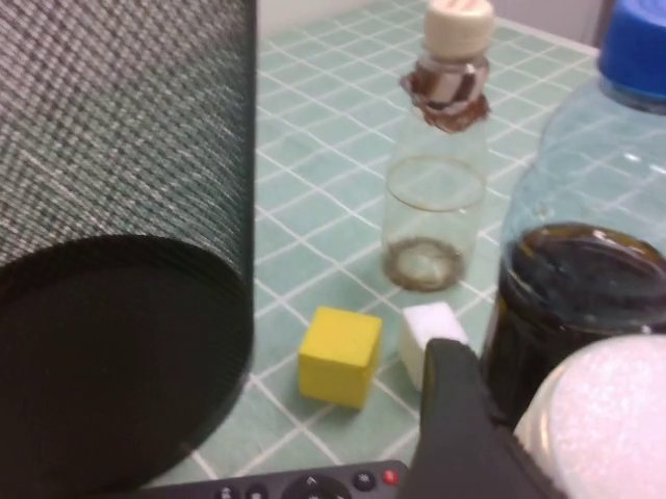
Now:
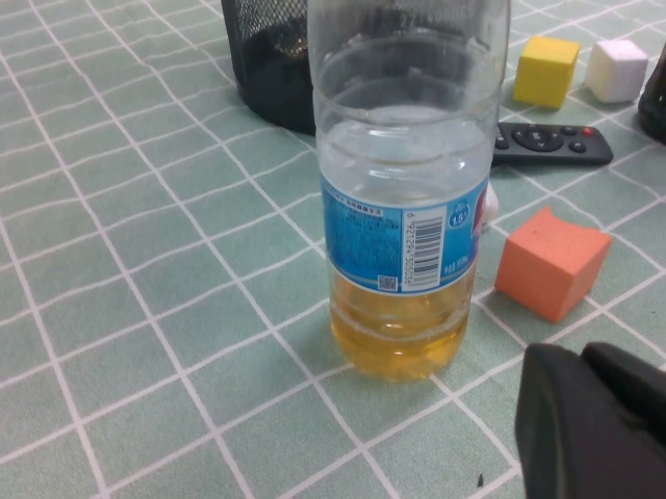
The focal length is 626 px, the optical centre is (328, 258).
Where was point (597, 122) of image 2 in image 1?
[408, 436]
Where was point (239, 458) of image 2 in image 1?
out of view
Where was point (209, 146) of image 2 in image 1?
out of view
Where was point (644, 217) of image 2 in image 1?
out of view
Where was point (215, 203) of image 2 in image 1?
out of view
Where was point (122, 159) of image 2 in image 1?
out of view
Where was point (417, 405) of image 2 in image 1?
out of view
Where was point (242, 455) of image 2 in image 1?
out of view
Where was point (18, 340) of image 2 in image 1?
out of view
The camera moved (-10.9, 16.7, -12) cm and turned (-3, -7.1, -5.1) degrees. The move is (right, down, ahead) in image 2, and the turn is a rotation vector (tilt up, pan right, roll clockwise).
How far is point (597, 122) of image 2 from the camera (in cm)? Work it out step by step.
Match in image 1: (408, 436)
Lens distortion: small
With the camera's turn undone = (408, 436) rotated by (3, 7.1, 5.1) degrees = (472, 414)
Disparity in y = 414 - 122 = 292 px
Pixels from centre = 414 - 258 = 156 px
Depth = (focal length * move down - pixels from centre * move ahead) / disparity = (626 * 16.7 - 156 * (-12)) / 292 = (10454.2 - (-1872)) / 292 = 12326.2 / 292 = 42.2 cm
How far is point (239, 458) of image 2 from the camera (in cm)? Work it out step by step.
Match in image 1: out of view, so can't triangulate
Estimated depth: about 25.7 cm
